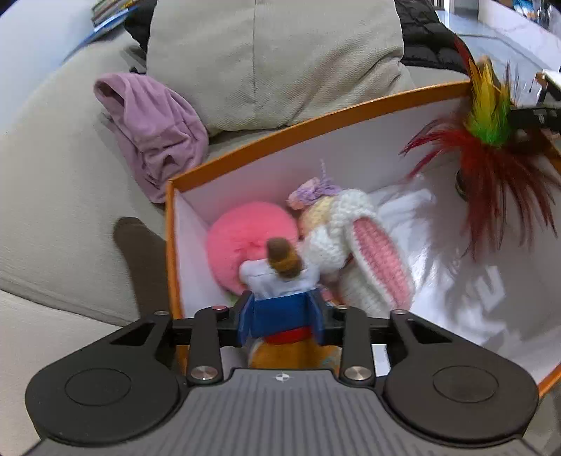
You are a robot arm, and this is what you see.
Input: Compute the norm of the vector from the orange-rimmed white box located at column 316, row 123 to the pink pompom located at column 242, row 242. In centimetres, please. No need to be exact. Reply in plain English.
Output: Looks like 10 cm.
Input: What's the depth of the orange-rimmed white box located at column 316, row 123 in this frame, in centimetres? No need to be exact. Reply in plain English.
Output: The depth is 17 cm.
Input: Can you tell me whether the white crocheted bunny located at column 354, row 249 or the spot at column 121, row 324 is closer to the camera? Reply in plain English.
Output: The white crocheted bunny located at column 354, row 249 sits closer.
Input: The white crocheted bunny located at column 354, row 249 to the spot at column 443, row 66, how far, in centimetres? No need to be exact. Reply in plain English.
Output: My estimate is 44 cm.
